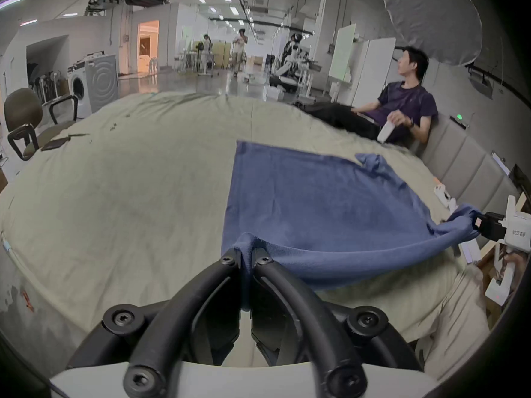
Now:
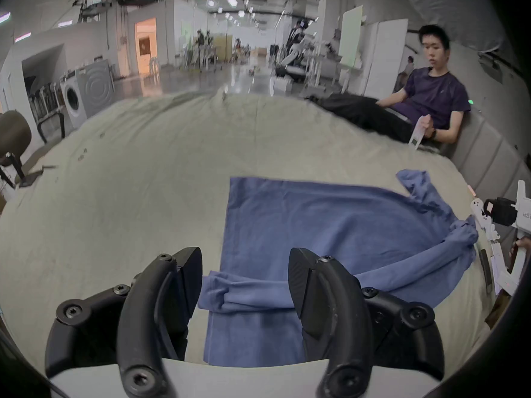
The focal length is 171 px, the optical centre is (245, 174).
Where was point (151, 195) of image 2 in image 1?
[183, 150]
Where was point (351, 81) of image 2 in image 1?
[340, 93]
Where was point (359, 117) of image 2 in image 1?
[331, 118]
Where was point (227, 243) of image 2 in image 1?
[235, 172]
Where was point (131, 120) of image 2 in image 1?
[152, 108]
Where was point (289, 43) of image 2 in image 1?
[284, 54]
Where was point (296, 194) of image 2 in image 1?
[277, 155]
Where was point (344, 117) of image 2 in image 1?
[320, 118]
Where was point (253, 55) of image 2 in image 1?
[249, 63]
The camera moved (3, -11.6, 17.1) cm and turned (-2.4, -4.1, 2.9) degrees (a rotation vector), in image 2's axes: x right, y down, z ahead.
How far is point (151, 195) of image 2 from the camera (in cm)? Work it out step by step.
Match in image 1: (183, 150)
Lens distortion: too large to triangulate
Depth ≈ 27.9 cm
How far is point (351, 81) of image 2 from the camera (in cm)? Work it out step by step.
Match in image 1: (340, 93)
Lens distortion: too large to triangulate
Depth ≈ 313.2 cm
